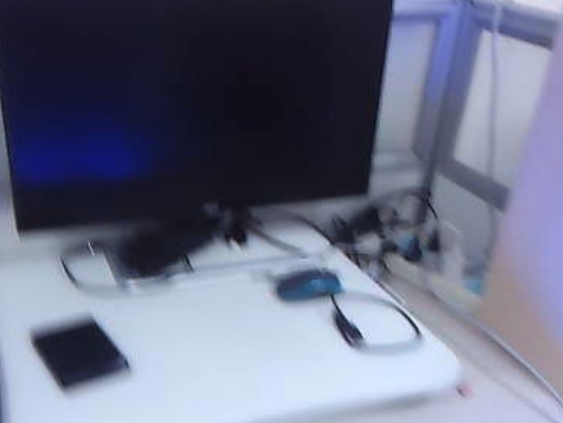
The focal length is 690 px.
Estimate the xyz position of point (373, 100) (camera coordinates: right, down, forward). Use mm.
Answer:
(137, -167, 1055)

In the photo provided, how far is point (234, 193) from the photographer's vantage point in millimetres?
1033

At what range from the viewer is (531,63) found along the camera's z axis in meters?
1.076

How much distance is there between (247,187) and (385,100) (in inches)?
13.64

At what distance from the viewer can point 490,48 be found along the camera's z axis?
3.762 feet

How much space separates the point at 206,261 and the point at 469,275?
42.7cm

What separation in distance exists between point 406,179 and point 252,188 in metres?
0.379

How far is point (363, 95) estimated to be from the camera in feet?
3.432

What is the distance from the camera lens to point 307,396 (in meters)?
0.796

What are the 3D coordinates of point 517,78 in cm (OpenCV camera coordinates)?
(36.9, -20.6, 110.5)

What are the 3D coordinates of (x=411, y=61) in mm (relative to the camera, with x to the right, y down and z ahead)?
(225, -259, 1226)

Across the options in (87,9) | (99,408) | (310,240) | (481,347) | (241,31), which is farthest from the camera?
(310,240)

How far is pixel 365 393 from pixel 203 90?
450 millimetres

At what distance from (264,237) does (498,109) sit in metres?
0.434

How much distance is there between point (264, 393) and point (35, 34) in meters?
0.502

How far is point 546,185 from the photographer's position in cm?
91.2

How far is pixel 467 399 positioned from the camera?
0.910 metres

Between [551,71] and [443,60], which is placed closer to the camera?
[551,71]

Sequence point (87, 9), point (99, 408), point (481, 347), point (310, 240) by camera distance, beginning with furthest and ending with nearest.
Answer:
1. point (310, 240)
2. point (481, 347)
3. point (87, 9)
4. point (99, 408)

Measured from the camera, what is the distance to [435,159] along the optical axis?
4.195ft

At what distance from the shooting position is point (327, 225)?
49.55 inches

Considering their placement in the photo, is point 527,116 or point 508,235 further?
point 527,116
